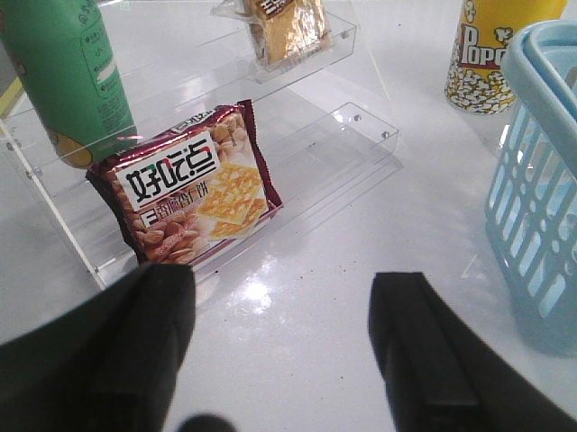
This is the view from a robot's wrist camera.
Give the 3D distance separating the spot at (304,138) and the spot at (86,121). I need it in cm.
approximately 27.8 centimetres

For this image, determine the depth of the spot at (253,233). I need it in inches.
approximately 17.4 inches

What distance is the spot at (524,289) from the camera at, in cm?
approximately 37.3 centimetres

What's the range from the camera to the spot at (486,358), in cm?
approximately 7.9 centimetres

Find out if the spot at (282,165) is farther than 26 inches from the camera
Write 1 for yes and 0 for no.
0

